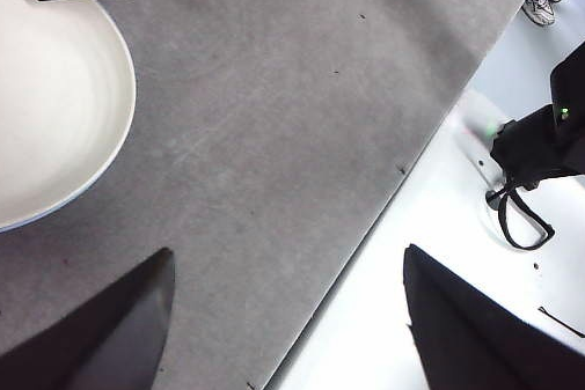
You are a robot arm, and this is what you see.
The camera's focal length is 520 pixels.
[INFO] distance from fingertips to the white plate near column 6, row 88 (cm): 28.6
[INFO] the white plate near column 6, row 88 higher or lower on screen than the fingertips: higher
